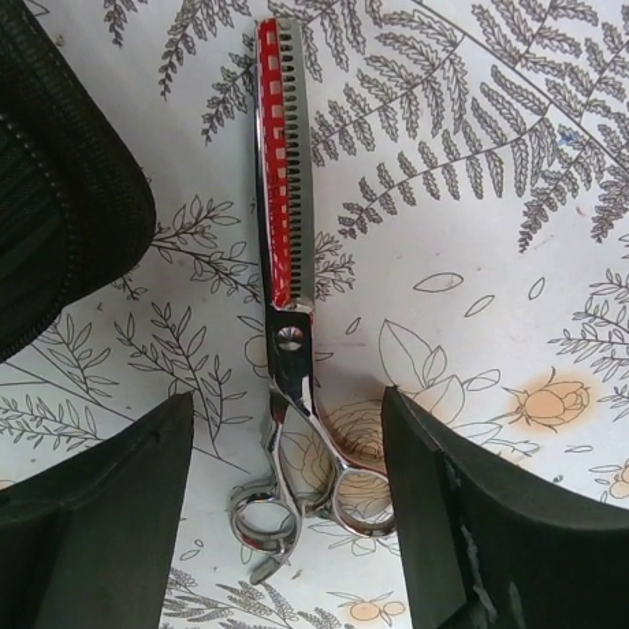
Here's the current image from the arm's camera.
Q1. Is the scissors positioned less than 1 inch from the arm's fingertips?
A1. no

